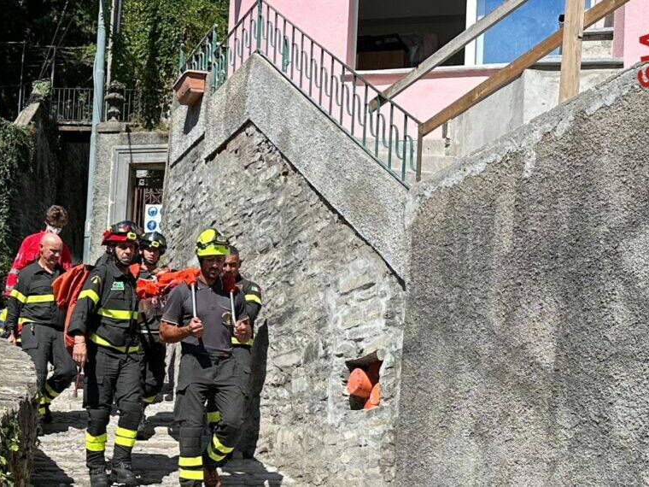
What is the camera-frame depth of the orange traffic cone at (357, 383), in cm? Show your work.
Opposite edges: (359, 367), (359, 397)
Real span parallel to the image plane ≈ 19.9 cm
Apparent span = 397 - 367 = 30 px
Focal length ≈ 1270 px
Depth = focal length * real span / apparent span = 1270 * 19.9 / 30 = 842.4 cm
